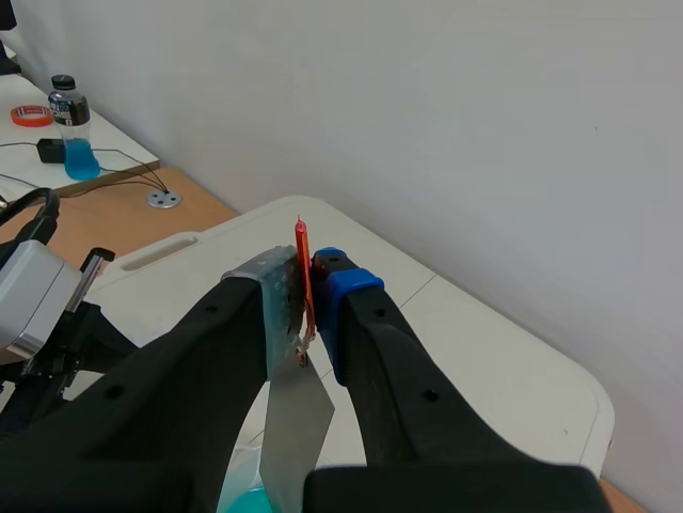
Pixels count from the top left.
Prompt: Depth to pixel <521, 235>, please. Measure in inches. Reply in plain English.
Response: Its depth is about 23.6in.

Prompt: Which has the larger depth value, pixel <619, 361> or pixel <142, 127>? Reply in plain English.
Response: It would be pixel <142, 127>.

Prompt: How far does the camera sit from pixel <423, 301>? Measure in inches. Reply in plain English.
Response: Maybe 22.9in.

Prompt: How far is pixel <423, 301> from pixel <76, 258>? Measure in inches. Reply in plain English.
Response: Just about 25.9in.

Prompt: From this vantage point, how far off is pixel <498, 203>? Measure in inches. Reply in plain English.
Response: Pixel <498, 203> sits about 23.6in away.

